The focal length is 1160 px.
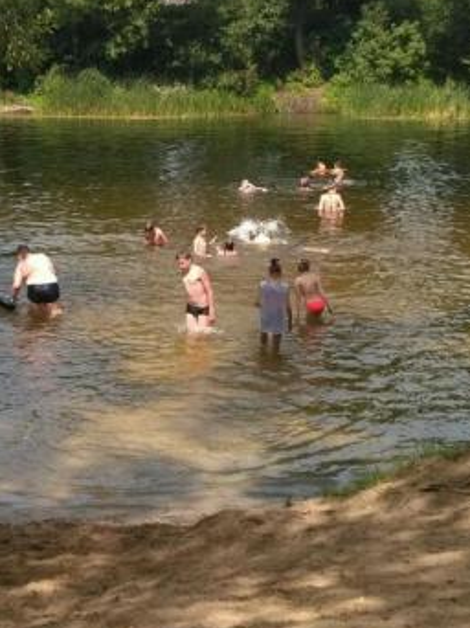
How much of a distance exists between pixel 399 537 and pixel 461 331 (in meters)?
12.7

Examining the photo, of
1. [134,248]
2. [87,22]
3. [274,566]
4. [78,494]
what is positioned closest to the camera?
[274,566]

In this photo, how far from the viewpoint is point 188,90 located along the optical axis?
73.4 metres

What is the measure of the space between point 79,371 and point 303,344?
3860 mm

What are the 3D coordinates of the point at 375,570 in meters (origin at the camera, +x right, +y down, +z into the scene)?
(0.79, 1.45, 6.83)

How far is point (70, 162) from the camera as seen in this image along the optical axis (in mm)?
46507

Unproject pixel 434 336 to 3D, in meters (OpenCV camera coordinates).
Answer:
(3.24, 0.36, 19.49)

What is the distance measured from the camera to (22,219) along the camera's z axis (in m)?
32.5

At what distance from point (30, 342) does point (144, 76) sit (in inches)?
2359

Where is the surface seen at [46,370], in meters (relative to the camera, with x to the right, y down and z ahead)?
(-2.81, 0.84, 17.25)

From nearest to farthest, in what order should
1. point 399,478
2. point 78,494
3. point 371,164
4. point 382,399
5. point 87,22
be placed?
point 399,478, point 78,494, point 382,399, point 371,164, point 87,22

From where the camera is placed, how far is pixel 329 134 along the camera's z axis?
59.1 meters

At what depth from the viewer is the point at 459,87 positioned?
7208 cm

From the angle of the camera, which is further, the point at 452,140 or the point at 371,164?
the point at 452,140

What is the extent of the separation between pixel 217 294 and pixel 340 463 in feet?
32.7

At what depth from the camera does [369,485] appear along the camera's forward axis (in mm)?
9640

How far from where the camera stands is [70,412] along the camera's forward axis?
15.1 meters

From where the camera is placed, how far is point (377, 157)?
4868 centimetres

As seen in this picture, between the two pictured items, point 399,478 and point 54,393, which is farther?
point 54,393

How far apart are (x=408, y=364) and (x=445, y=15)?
199 ft

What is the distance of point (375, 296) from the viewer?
22.8m

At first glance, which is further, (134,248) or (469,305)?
(134,248)

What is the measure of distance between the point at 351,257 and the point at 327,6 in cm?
5603
